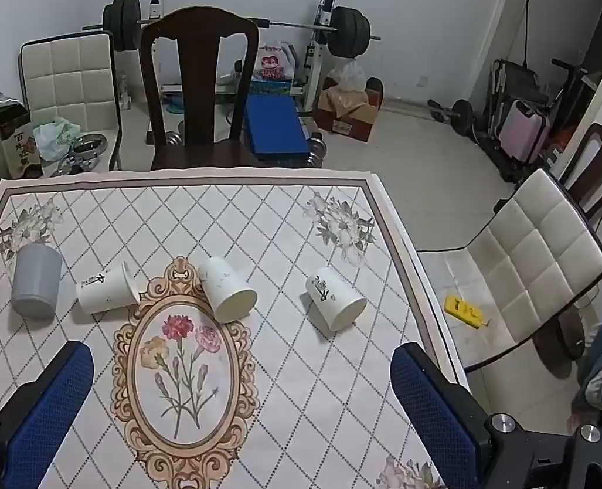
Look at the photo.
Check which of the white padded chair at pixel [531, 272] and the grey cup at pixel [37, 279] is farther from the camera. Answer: the white padded chair
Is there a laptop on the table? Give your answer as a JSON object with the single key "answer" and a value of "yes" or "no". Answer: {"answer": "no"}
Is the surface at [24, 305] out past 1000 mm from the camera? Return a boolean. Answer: false
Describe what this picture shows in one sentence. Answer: An open gripper with two blue-padded jaws is over a table with a floral, diamond-patterned cloth and several cups, with chairs and weightlifting equipment in the room beyond.
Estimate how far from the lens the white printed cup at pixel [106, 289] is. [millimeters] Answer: approx. 478 mm
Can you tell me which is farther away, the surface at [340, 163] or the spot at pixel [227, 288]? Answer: the surface at [340, 163]
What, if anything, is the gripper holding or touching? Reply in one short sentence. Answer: The gripper isn't holding or touching anything.
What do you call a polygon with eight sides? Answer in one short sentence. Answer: A polygon with eight sides is called an octagon.
